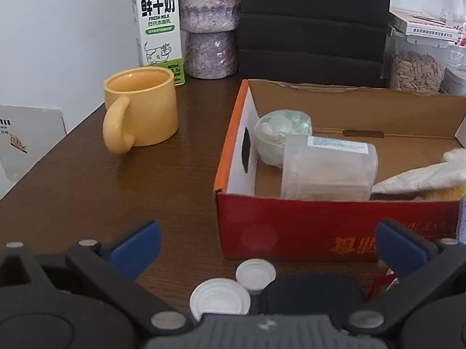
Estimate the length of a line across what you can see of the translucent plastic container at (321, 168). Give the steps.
Physical size ~ 8.5 cm
Opposite edges: (283, 166), (376, 173)
Size in the image = sqrt((376 - 283)**2 + (173 - 166)**2) = 93 px
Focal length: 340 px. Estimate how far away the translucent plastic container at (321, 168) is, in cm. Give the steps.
Depth = focal length * physical size / size in the image = 340 * 8.5 / 93 = 31.1 cm
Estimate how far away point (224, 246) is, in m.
0.255
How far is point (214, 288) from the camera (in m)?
0.222
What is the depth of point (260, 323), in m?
0.058
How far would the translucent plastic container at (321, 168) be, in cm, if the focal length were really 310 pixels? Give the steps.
Depth = focal length * physical size / size in the image = 310 * 8.5 / 93 = 28.3 cm
